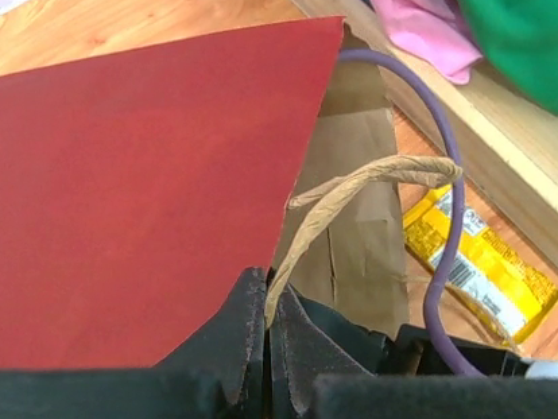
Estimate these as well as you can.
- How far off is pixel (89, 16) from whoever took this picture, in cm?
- Maybe 51.0 cm.
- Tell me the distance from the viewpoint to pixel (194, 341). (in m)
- Approximately 0.093 m.
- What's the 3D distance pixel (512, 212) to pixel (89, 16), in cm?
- Best guess: 42.4 cm.
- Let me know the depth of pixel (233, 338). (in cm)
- 9.5 cm from the camera.
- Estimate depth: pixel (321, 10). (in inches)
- Depth: 18.8 in.
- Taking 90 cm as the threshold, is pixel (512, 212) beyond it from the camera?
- No
